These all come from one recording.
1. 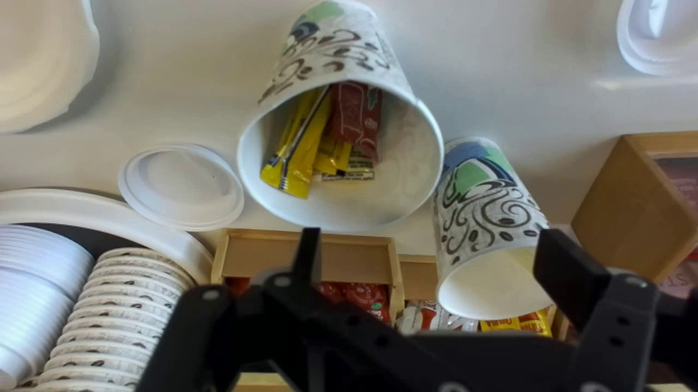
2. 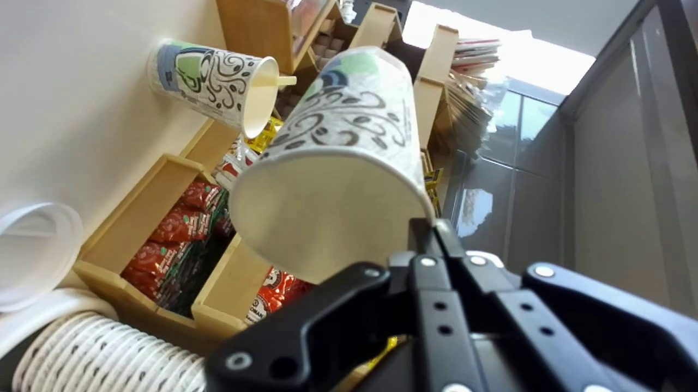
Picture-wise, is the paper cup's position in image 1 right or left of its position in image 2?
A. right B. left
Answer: A
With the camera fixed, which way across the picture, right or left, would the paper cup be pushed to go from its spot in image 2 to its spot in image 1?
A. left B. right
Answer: B
